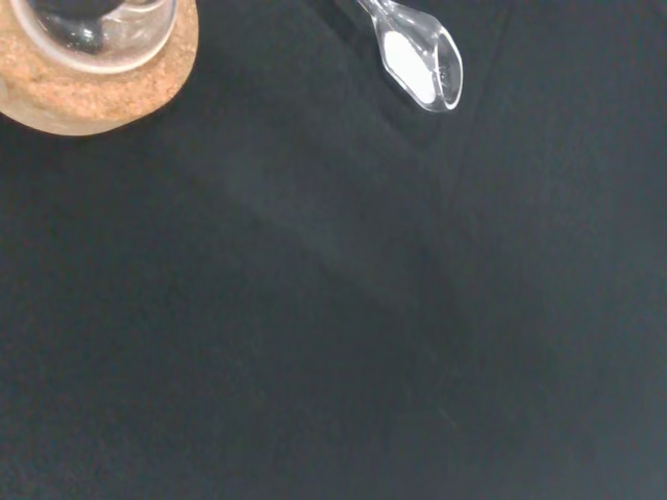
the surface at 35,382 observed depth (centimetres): 21
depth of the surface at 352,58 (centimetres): 32
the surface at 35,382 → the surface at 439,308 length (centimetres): 22
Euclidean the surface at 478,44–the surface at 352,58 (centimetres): 11
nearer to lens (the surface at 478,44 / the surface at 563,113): surface at 478,44
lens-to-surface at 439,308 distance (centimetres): 36
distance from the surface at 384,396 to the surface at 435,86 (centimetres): 17
